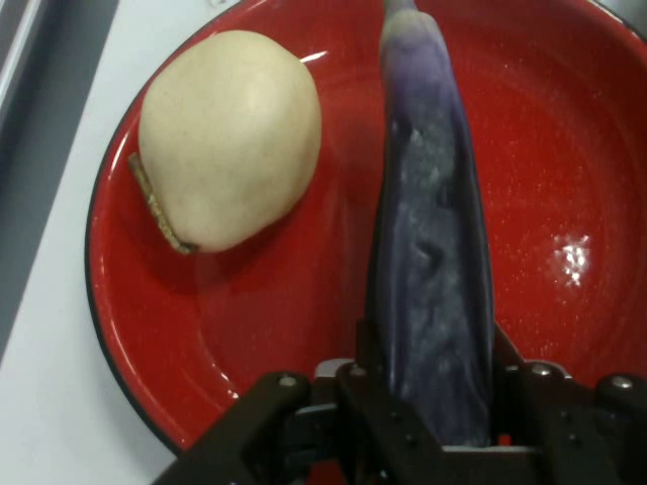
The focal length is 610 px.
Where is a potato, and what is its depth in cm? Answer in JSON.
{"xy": [229, 139], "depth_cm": 22.5}
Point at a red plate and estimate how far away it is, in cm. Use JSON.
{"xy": [274, 304], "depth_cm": 26.2}
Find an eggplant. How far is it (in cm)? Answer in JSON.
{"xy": [434, 293], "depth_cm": 16.0}
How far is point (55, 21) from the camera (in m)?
0.350
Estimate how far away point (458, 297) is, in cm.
16.0
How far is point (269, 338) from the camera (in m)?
0.256
